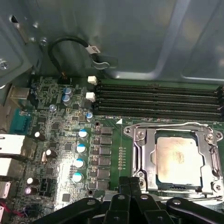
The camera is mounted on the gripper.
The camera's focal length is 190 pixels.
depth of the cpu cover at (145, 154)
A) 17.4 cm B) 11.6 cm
A
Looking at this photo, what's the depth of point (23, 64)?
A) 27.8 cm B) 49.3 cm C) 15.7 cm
C
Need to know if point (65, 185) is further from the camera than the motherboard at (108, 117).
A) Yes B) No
B
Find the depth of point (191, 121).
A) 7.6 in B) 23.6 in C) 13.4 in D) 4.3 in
A
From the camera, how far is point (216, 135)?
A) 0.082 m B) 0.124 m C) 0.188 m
C
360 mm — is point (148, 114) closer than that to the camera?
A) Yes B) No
A
